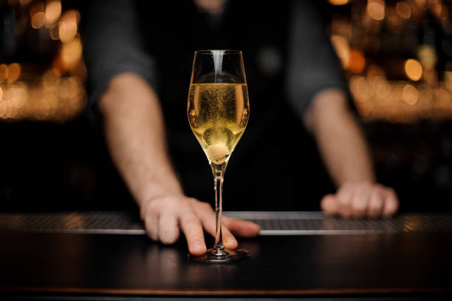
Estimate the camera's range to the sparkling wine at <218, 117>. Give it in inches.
Roughly 34.5 inches
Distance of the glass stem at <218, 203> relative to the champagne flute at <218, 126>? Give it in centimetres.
Roughly 8.4 centimetres
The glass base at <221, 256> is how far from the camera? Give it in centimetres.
Roughly 84.6 centimetres
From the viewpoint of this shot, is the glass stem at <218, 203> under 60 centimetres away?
No
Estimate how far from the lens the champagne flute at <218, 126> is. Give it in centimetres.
Roughly 88.0 centimetres
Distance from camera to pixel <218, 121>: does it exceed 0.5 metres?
Yes
